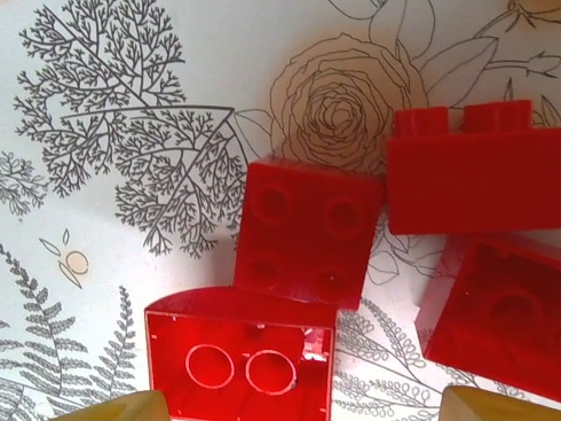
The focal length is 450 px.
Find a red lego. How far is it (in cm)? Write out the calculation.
Pixel: (238, 358)
Edges: (148, 346), (332, 368)
Apparent size = √((332 - 148)² + (368 - 346)²) = 185 px
Actual size ≈ 4.7 cm
Depth = focal length × actual size / apparent size = 450 × 4.7 / 185 = 11.4 cm
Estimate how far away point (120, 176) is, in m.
0.127
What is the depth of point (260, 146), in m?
0.120
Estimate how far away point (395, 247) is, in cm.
12.2
